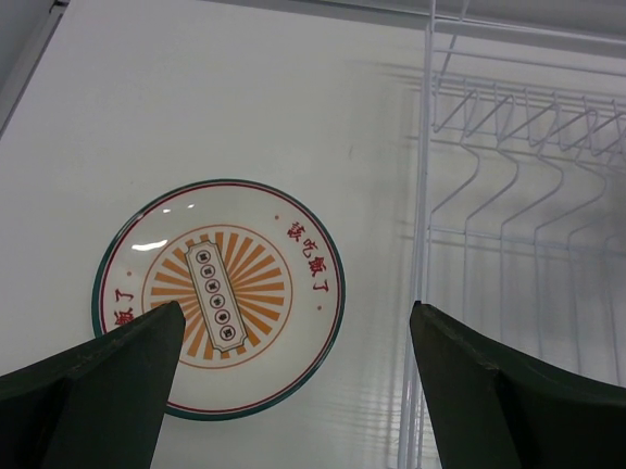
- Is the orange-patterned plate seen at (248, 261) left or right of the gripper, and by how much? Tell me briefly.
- Looks like 1.9 in to the left.
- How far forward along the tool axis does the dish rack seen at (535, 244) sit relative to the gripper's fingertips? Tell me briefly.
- 7.0 in forward.
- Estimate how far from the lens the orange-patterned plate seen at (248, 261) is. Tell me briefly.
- 14.4 in.
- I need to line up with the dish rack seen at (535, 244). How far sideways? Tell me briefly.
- Looks like 8.3 in to the right.
